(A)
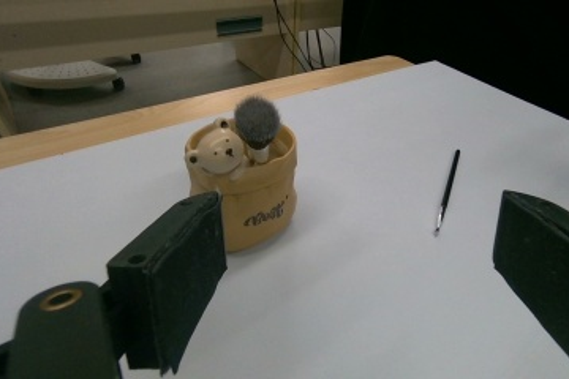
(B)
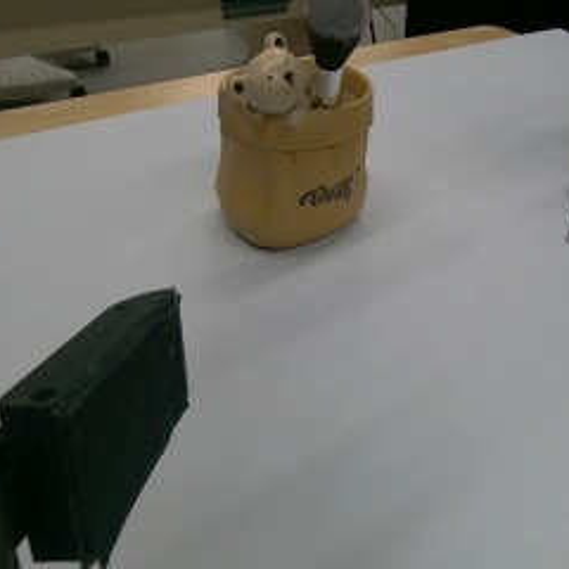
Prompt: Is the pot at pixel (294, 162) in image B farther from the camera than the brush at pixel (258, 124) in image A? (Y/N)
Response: Y

